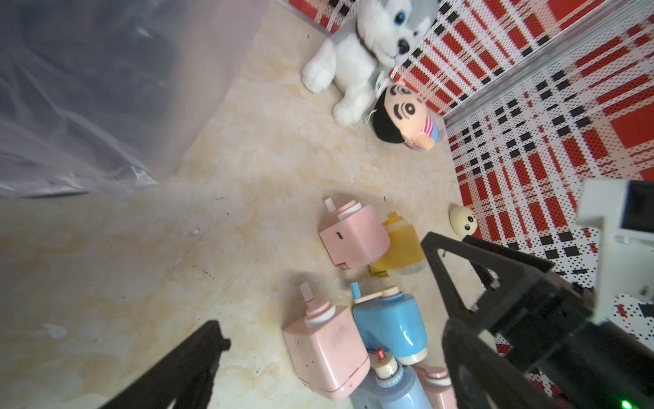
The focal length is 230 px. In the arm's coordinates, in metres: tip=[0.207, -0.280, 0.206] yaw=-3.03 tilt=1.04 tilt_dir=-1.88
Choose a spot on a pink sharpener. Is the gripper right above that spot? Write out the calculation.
Pink sharpener: at (325, 354)
Spot straight below the gripper: (224, 322)
Gap right in the image ≈ 0.078 m
Gap up in the image ≈ -0.024 m
Image right, in the arm's axes = (cos(yaw), sin(yaw)) = (cos(-3.03), sin(-3.03)) = (-0.994, -0.111)
Image up, in the arm's axes = (-sin(yaw), cos(yaw)) = (0.111, -0.994)
Move = gap right * image right + gap up * image up = 0.078 * (-0.994, -0.111) + (-0.024) * (0.111, -0.994) = (-0.080, 0.015) m
New position = tip + move = (0.207, -0.280) + (-0.080, 0.015) = (0.127, -0.265) m
Distance to move = sqrt((-0.080)^2 + 0.015^2) = 0.081 m
Lined up (within 0.02 m)? 0.081 >= 0.02, so no
